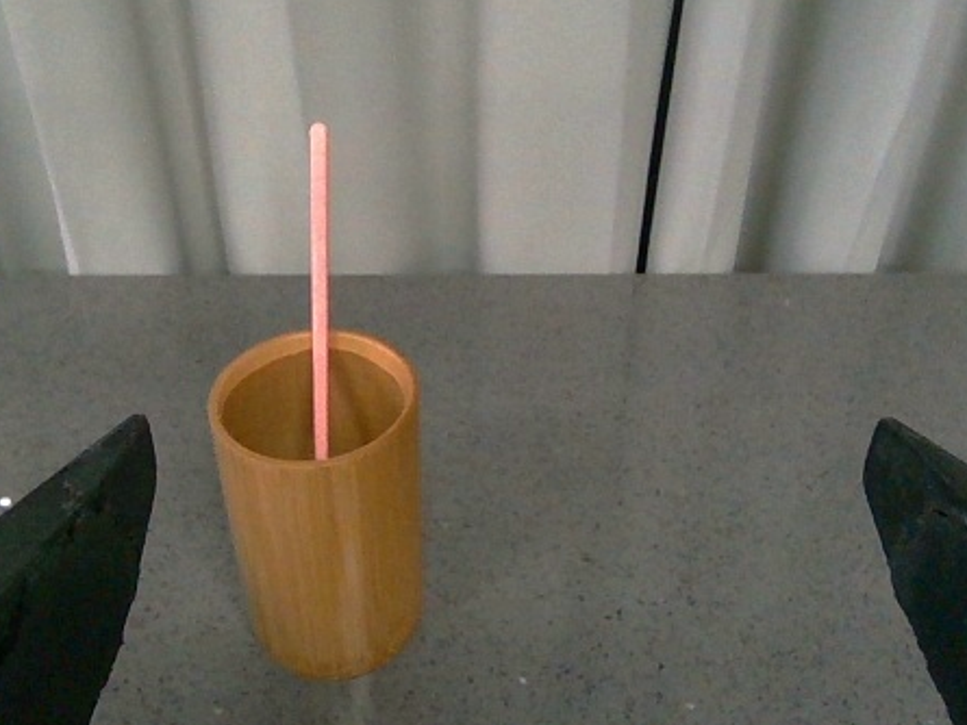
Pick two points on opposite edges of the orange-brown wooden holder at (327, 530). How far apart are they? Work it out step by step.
Real size: about 7.4 cm
Opposite edges: (227, 507), (418, 503)
Size in the image = sqrt((418 - 227)^2 + (507 - 503)^2) = 191 px
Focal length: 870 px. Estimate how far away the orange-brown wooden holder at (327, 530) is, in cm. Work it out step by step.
Depth = focal length * real size / size in the image = 870 * 7.4 / 191 = 33.7 cm
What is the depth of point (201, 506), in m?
0.453
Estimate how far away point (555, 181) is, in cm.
61.3
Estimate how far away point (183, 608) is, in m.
0.398
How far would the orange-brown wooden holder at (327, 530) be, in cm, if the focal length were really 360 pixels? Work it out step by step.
Depth = focal length * real size / size in the image = 360 * 7.4 / 191 = 13.9 cm
